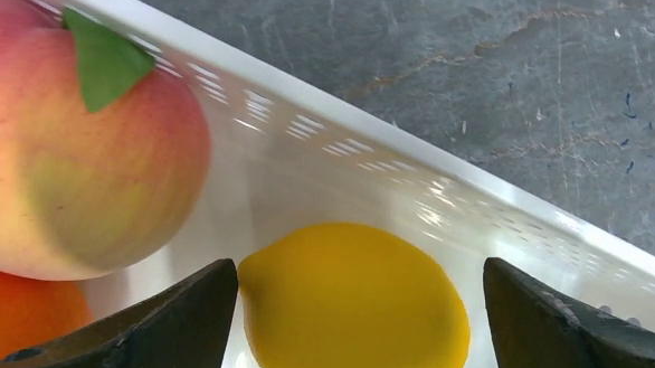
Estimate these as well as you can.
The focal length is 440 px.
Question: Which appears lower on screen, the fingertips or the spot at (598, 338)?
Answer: The spot at (598, 338) is lower in the image.

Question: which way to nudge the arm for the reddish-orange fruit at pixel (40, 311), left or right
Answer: Relative to the gripper, the reddish-orange fruit at pixel (40, 311) is on the left.

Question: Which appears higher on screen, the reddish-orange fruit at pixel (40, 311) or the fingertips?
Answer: In the camera image, the fingertips appear higher than the reddish-orange fruit at pixel (40, 311).

